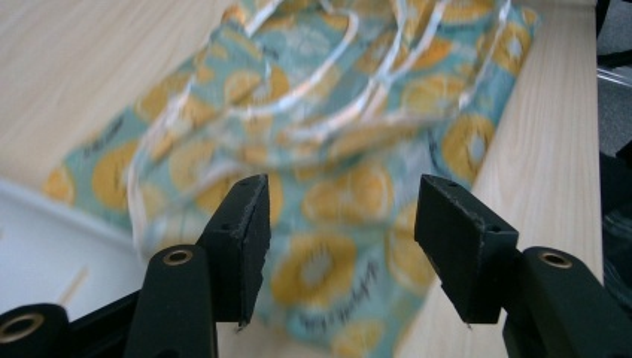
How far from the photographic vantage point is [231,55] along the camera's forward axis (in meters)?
0.258

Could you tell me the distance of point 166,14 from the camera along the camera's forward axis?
12.04 inches

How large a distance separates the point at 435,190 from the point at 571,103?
11.05 inches

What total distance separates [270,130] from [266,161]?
0.025 m

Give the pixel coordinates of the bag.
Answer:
(336, 172)

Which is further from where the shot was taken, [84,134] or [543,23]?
[543,23]

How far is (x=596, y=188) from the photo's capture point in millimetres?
248

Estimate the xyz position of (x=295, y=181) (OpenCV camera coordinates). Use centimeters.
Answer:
(-1.4, 0.1, 22.1)

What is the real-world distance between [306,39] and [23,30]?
0.252 metres

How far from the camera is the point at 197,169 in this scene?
0.711 ft

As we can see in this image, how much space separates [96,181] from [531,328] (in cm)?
22.1

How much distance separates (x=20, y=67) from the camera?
0.268 metres

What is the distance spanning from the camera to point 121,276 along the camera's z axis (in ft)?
0.651

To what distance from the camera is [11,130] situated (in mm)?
243

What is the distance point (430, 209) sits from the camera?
0.094 meters

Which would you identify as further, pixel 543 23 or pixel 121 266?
pixel 543 23

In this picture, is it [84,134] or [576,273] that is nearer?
[576,273]

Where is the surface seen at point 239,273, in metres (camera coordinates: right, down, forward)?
(-0.017, 0.021, 0.071)
